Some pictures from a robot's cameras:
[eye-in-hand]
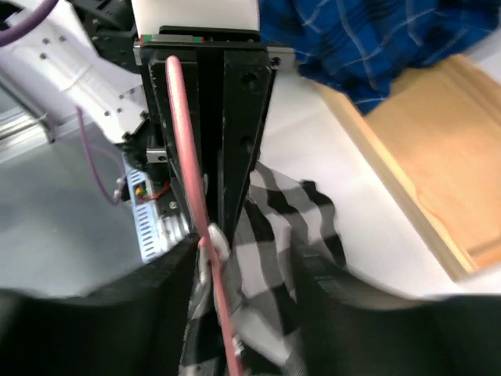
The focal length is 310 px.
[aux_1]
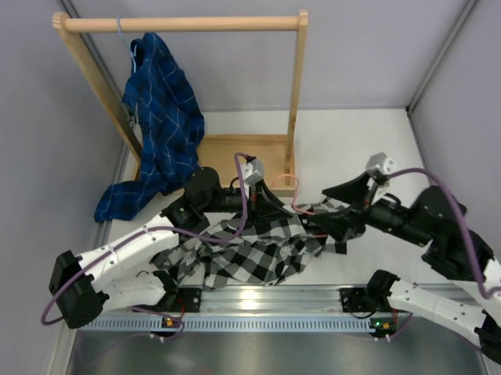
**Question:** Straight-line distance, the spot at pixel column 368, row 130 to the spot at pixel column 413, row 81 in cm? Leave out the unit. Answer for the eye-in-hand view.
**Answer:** 19

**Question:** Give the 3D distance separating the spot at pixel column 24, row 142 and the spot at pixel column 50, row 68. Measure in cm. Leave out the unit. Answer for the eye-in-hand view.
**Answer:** 49

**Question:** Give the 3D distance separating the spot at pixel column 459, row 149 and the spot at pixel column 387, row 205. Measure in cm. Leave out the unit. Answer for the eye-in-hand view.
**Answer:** 16

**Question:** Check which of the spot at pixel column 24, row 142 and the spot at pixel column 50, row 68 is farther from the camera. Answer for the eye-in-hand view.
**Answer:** spot at pixel column 24, row 142

